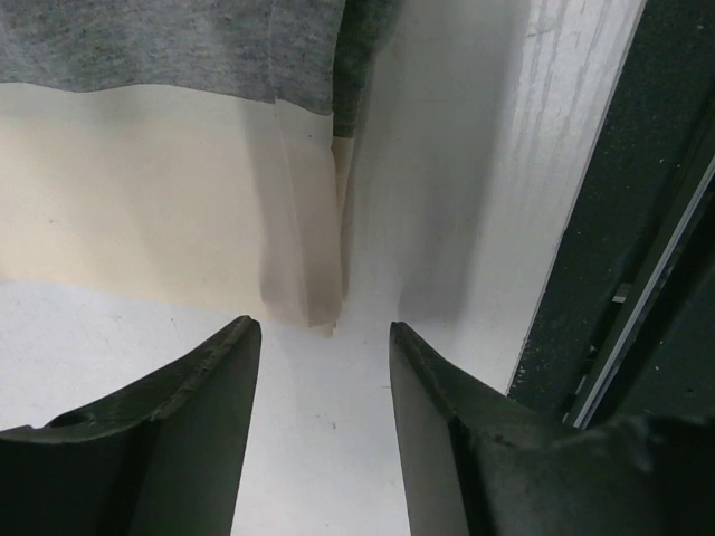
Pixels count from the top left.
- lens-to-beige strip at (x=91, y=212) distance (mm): 149
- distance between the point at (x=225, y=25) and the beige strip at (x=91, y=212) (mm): 79
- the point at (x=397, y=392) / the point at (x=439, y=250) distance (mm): 42
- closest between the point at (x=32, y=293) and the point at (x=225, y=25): point at (x=225, y=25)
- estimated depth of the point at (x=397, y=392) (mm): 124
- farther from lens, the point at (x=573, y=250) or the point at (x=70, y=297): point at (x=70, y=297)
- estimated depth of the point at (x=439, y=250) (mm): 138
